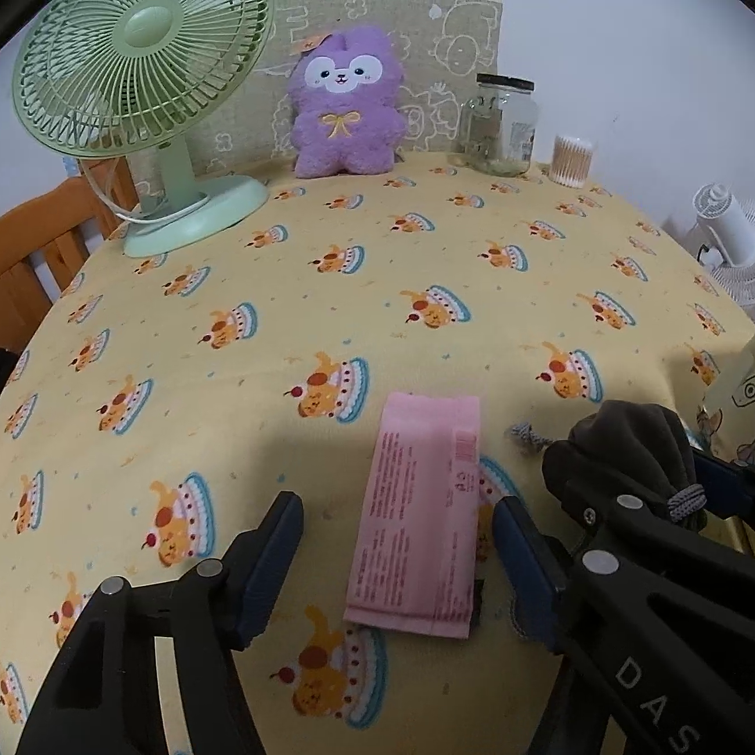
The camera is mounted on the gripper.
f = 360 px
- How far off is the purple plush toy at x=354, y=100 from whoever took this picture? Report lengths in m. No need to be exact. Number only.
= 0.29
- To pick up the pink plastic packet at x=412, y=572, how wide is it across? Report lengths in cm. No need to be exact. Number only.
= 4
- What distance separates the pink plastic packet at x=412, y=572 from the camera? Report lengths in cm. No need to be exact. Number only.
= 10
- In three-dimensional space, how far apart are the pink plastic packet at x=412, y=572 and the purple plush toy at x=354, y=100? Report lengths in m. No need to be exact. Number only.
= 0.44
